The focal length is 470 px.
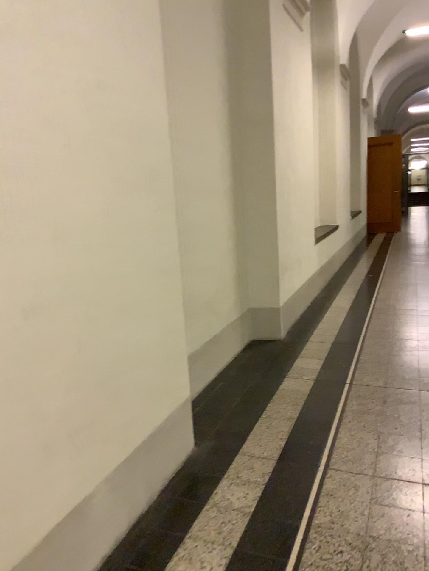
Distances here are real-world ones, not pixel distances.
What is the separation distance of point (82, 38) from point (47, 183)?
1.78 feet

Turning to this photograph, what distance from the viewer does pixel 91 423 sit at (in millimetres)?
1669

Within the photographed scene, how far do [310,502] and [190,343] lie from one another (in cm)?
128

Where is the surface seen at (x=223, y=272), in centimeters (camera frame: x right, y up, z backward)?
(7, 5, -357)

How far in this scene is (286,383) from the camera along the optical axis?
3.17 metres

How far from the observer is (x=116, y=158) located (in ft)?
5.84

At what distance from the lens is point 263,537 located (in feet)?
5.83

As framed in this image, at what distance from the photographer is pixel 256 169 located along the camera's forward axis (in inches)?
155

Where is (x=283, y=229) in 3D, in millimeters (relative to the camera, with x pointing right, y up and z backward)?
(617, 436, -4168)

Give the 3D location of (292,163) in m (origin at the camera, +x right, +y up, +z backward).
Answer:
(0.73, 1.08, -4.38)

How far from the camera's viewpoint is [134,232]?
1.90m

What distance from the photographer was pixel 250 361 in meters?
3.63

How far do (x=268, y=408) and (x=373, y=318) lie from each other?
202 cm

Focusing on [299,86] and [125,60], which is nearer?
[125,60]

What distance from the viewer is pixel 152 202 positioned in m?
2.04

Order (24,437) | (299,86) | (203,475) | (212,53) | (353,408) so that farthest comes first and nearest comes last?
(299,86) → (212,53) → (353,408) → (203,475) → (24,437)

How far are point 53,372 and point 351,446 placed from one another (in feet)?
5.14

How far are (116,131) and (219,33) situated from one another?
6.70ft

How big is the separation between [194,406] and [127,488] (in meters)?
1.05

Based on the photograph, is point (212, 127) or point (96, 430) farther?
point (212, 127)

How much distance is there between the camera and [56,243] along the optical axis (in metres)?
1.48

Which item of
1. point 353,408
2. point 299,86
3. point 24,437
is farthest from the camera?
point 299,86
